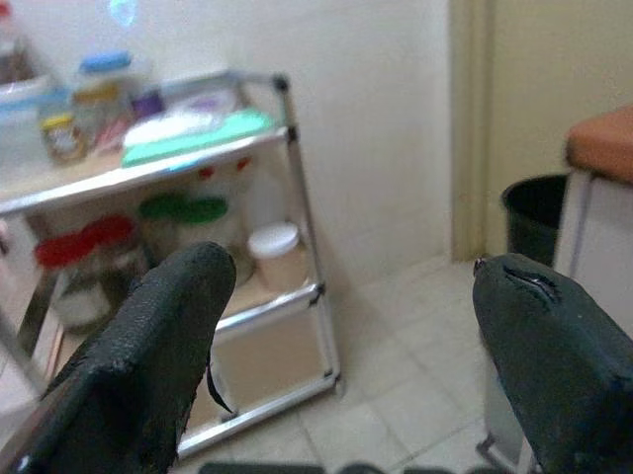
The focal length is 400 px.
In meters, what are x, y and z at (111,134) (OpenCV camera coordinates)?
(-0.423, -0.206, 0.814)

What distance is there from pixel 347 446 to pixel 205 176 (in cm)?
70.4

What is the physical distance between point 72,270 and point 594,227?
3.031 ft

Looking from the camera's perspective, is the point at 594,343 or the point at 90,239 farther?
the point at 90,239

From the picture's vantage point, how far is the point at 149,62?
2.983 feet

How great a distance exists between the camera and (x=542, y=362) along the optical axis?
0.073 meters

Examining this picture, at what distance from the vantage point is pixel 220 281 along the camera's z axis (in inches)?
3.71

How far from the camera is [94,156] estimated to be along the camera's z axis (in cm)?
77.1

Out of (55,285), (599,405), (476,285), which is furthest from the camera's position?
(55,285)

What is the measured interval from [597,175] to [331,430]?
2.714 feet

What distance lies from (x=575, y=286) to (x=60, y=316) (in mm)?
990

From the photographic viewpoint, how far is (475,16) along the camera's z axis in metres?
1.144

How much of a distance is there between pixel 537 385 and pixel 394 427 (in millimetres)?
998

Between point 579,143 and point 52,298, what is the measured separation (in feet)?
3.141

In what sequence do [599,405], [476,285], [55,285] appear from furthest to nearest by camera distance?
[55,285], [476,285], [599,405]

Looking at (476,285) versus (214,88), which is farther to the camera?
(214,88)

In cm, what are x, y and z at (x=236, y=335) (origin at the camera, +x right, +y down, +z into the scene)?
(-18.0, 21.5, 87.2)

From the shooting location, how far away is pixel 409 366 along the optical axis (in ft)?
3.624

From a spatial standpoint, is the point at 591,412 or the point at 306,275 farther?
the point at 306,275

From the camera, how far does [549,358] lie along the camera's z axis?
0.231ft

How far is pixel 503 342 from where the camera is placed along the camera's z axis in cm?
8.5

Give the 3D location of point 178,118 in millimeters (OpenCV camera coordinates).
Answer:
(-273, -227, 777)

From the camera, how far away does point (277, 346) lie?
93.2cm
